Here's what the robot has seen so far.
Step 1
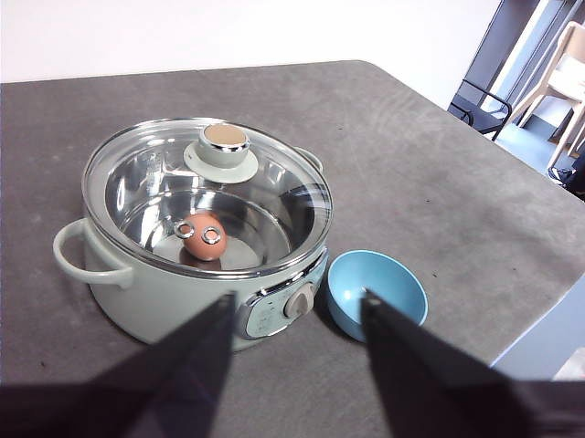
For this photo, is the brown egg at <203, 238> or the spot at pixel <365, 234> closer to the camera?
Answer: The brown egg at <203, 238>
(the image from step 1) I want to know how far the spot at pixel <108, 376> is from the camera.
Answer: 8.2 centimetres
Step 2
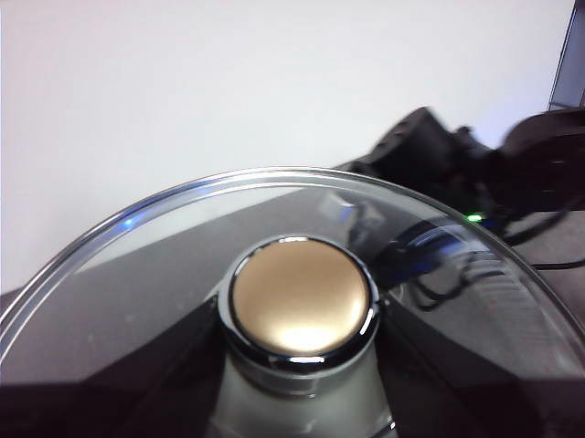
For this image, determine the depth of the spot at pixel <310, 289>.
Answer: 10.4 centimetres
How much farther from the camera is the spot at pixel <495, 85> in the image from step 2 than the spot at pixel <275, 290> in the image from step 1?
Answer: 95.4 centimetres
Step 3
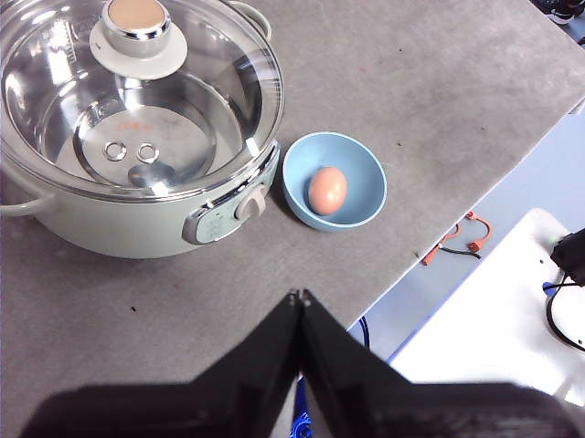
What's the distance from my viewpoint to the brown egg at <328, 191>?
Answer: 45.7 centimetres
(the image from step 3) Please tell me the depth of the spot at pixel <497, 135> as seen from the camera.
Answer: 61.7 centimetres
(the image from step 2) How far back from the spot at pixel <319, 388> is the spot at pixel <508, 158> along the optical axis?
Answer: 21.0 centimetres
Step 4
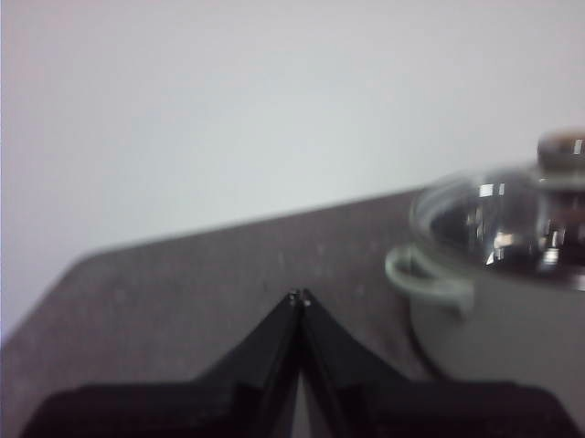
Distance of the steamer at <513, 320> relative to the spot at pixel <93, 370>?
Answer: 42.4 centimetres
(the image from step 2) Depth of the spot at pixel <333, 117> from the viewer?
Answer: 100.8 centimetres
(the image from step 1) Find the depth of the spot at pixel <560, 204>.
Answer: 83.1 centimetres
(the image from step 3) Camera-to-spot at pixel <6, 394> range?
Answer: 34.6 centimetres
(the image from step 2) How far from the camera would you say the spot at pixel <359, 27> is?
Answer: 93.0 centimetres
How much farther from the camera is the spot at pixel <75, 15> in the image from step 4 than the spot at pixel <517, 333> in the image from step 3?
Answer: 18.2 centimetres
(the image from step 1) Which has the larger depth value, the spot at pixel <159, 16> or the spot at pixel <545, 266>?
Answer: The spot at pixel <159, 16>
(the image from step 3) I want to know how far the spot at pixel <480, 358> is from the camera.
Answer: 45.4 centimetres
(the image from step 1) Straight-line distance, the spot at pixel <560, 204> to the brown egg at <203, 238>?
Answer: 73.7 centimetres
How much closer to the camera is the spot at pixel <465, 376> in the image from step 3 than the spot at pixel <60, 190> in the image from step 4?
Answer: 31.0 centimetres
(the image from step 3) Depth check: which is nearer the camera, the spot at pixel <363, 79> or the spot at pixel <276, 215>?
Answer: The spot at pixel <276, 215>
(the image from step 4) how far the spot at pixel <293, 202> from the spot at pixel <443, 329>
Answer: 56.2 centimetres
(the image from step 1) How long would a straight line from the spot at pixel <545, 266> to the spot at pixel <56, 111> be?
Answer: 82.8 centimetres
